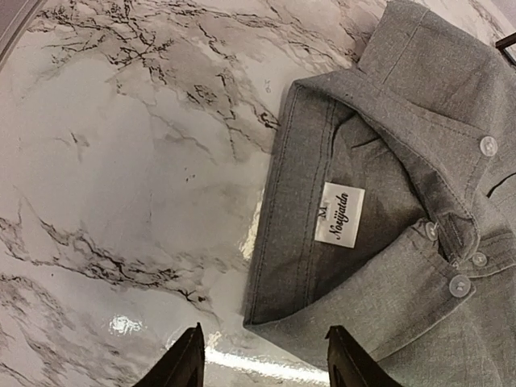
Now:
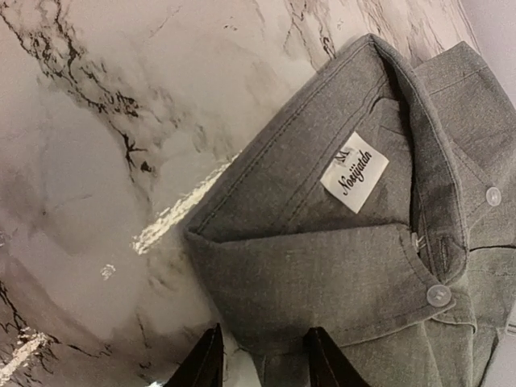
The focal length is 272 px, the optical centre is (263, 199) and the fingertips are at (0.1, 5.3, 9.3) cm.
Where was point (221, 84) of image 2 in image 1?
[210, 223]
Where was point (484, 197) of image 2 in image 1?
[479, 152]
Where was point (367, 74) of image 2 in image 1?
[311, 125]
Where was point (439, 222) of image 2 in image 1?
[440, 204]
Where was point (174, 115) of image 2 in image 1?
[197, 262]
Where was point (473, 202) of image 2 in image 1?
[470, 163]
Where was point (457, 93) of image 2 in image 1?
[412, 57]
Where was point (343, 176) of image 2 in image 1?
[331, 226]
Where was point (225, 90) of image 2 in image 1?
[216, 226]
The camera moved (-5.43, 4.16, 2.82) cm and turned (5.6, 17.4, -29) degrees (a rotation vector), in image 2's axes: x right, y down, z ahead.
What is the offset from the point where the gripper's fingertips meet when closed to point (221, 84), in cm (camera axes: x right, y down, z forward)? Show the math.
Same point in image 1: (210, 223)
Lens distortion: small
Corrected for the turn = (210, 223) rotated by (-5.6, -17.4, 29) degrees = (105, 199)
Disparity in x = 105 - 221 = -116 px
Pixels from centre = 105 - 263 = -158 px
Depth = (focal length * move right - pixels from centre * move ahead) / disparity = (272 * (-5.43) - (-158) * 2.82) / (-116) = (-1476.96 - (-445.56)) / (-116) = -1031.4 / (-116) = 8.9 cm
Right of the camera ≈ -1.5 cm
Down from the camera ≈ -4.0 cm
Offset = (right, down, depth) - fingertips = (-1.5, -4.0, 8.9) - (0.1, 5.3, 9.3) = (-1.6, -9.3, -0.4) cm
Between the fingers? no
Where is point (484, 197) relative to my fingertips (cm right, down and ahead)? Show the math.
Same point in image 1: (479, 152)
Lens distortion: too large to triangulate
Depth by eye ≈ 13.2 cm
Right of the camera ≈ 13.9 cm
Down from the camera ≈ -0.1 cm
Offset = (right, down, depth) - fingertips = (13.9, -0.1, 13.2) - (0.1, 5.3, 9.3) = (13.8, -5.4, 3.9) cm
Between the fingers? no
